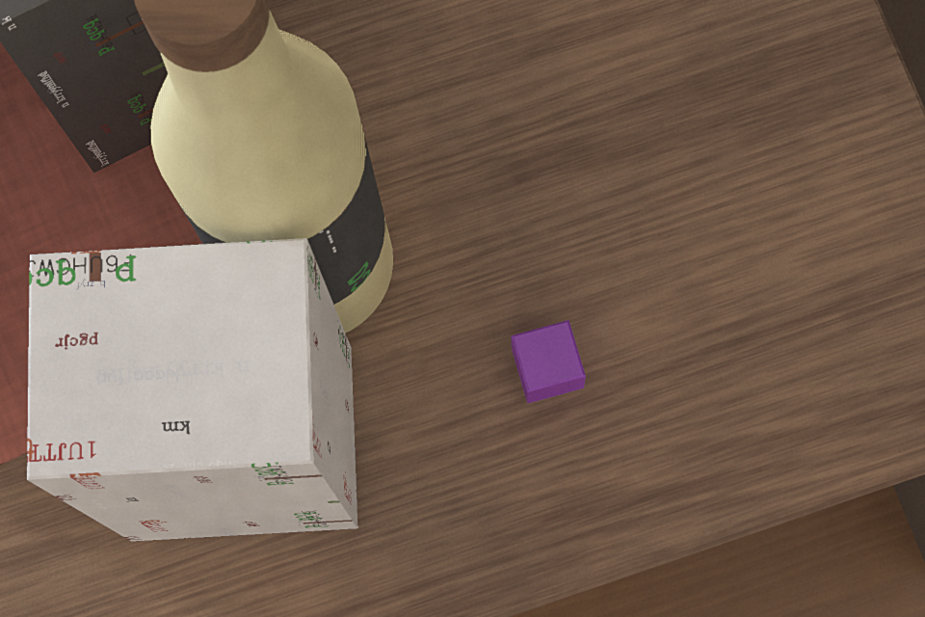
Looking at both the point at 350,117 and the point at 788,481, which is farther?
the point at 788,481

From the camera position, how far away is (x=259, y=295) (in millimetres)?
493

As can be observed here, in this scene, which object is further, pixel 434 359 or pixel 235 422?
pixel 434 359

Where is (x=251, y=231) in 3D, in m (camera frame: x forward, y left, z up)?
(0.501, 0.060, 0.022)

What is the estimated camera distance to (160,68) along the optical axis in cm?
59.8

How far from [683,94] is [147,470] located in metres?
0.268

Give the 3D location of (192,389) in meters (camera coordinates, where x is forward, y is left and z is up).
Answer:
(0.487, 0.075, -0.023)

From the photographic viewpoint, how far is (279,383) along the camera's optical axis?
19.15 inches

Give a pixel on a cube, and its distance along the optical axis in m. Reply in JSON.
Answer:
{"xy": [547, 362], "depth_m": 0.603}

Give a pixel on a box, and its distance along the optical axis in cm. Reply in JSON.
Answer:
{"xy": [192, 390], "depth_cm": 48.7}

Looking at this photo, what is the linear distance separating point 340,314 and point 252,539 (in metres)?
0.085

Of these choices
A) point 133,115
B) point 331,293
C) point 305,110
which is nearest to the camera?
point 305,110

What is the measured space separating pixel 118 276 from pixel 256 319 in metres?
0.042

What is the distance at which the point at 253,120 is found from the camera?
45.8 cm

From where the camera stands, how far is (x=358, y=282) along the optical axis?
587 millimetres

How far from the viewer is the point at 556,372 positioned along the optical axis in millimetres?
602

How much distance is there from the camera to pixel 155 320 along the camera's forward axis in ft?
1.615

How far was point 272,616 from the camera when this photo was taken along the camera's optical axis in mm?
605

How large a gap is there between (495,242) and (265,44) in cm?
21.7
